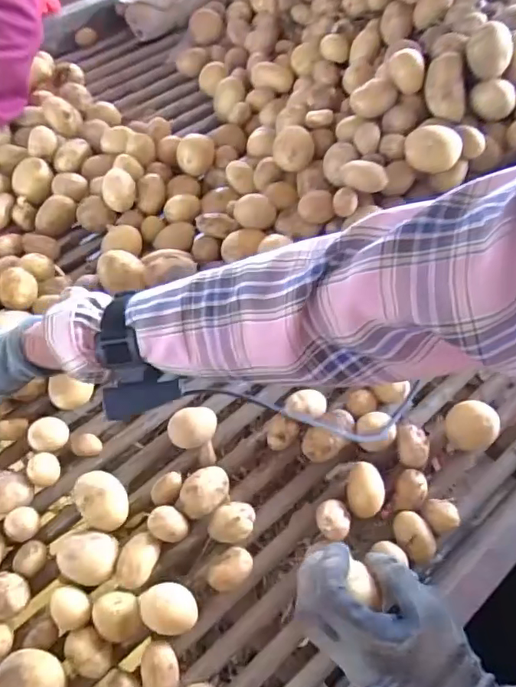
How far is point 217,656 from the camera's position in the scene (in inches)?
17.55

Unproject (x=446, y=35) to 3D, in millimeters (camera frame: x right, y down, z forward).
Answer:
(220, -360, 605)

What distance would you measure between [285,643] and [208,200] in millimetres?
505

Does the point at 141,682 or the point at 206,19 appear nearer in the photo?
the point at 141,682

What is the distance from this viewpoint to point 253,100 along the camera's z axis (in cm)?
74.6

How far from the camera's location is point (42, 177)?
69.0 cm

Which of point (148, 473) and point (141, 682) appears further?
point (148, 473)

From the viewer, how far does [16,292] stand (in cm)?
57.7

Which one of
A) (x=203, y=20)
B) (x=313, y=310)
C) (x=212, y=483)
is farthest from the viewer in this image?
(x=203, y=20)

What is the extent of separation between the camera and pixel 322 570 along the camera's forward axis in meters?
0.383

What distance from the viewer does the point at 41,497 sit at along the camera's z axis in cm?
50.9

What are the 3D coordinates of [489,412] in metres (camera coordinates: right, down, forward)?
(0.231, 0.069, 0.517)

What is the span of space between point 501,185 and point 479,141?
317 millimetres

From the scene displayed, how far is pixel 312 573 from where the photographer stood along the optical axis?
391mm

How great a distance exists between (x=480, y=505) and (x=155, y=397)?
338mm

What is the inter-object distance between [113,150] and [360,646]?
2.135 ft

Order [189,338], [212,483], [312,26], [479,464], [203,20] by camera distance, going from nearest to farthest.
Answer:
[189,338] < [212,483] < [479,464] < [312,26] < [203,20]

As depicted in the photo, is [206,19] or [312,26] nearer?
[312,26]

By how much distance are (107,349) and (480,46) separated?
520mm

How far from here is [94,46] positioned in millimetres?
879

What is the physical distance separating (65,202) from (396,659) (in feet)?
1.976

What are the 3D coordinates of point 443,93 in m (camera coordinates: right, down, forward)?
(0.213, -0.286, 0.594)

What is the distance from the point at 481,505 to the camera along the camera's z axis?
518 millimetres
